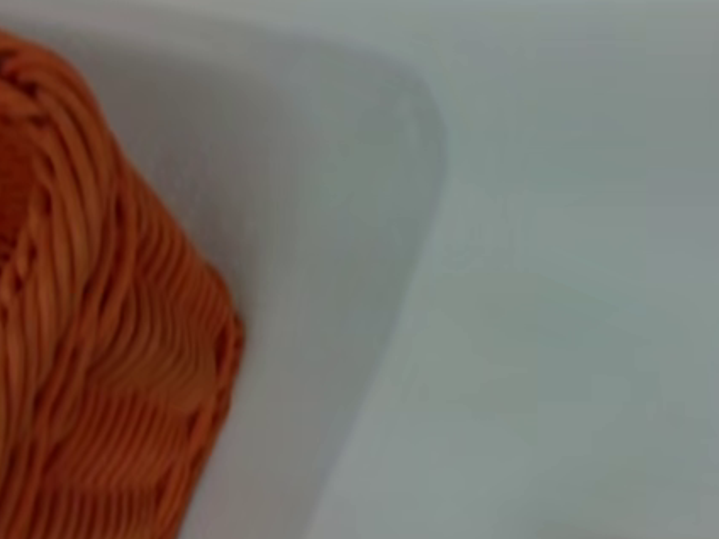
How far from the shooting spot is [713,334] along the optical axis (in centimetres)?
25.7

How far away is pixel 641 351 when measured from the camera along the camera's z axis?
263mm

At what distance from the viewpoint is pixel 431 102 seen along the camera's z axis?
1.002 ft

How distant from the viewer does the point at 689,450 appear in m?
0.252

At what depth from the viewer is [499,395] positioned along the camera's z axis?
0.276m

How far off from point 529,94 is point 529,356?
76 mm

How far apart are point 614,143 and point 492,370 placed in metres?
0.071

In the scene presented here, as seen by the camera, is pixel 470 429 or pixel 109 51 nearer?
pixel 470 429

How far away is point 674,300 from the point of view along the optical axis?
26.3 cm

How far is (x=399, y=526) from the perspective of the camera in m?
0.279

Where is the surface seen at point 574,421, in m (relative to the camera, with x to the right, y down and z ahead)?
(0.056, 0.040, 0.265)

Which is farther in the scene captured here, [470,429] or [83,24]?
[83,24]

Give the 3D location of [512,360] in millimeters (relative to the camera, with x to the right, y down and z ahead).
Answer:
(42, 25, 276)

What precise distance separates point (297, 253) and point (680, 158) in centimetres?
11.5

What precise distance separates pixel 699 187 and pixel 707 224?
0.011 m

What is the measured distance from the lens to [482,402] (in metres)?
0.277

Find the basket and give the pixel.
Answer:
(21,390)
